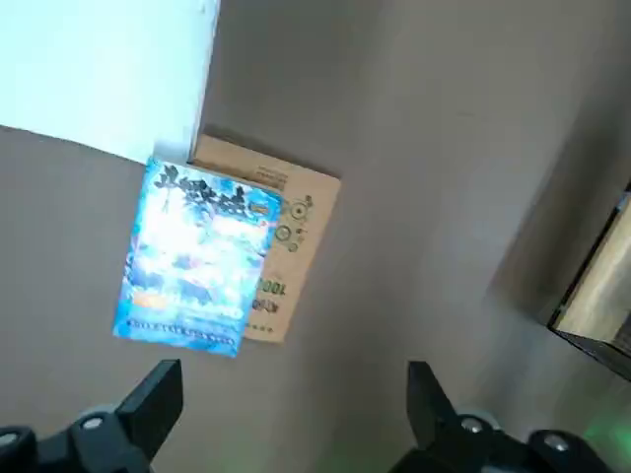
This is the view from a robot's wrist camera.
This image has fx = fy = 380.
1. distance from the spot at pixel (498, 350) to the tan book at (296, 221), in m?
0.440
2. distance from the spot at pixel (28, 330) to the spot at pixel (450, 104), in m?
0.573
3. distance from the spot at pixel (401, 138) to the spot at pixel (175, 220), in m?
0.288
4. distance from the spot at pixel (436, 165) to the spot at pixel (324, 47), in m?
0.204
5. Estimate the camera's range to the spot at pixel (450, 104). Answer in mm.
480
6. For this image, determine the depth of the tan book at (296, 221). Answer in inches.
18.2
